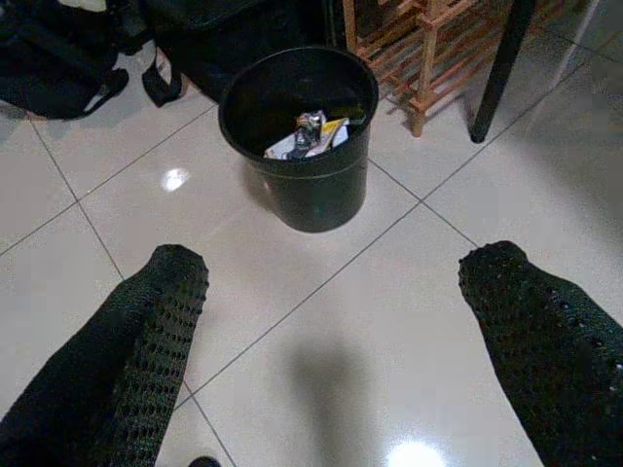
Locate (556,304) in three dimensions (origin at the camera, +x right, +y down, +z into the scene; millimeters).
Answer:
(42, 13, 68)

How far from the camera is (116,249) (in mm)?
857

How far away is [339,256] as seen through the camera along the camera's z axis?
0.77 metres

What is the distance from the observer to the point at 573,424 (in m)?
0.07

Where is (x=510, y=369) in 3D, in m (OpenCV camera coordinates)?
(0.042, 0.030, 0.084)

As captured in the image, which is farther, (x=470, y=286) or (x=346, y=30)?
(x=346, y=30)

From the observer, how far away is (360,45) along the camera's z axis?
0.87 metres

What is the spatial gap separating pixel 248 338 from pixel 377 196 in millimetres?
376

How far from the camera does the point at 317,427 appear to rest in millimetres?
635

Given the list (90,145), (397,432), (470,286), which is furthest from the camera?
(90,145)

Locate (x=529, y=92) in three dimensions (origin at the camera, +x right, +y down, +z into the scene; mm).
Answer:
(471, -292, 867)

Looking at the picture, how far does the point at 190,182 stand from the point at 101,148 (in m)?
0.29

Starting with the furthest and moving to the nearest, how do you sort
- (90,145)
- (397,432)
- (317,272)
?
(90,145) > (317,272) > (397,432)

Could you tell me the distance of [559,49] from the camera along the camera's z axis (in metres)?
0.91

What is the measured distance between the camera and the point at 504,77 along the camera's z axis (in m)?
0.69

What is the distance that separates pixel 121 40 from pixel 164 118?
32.4cm

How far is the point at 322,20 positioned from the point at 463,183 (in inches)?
18.07

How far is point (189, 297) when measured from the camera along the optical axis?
0.09 meters

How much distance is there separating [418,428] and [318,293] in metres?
0.28

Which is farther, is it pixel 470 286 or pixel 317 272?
pixel 317 272

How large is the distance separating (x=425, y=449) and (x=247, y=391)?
0.982 feet

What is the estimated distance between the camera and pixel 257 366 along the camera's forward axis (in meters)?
0.70
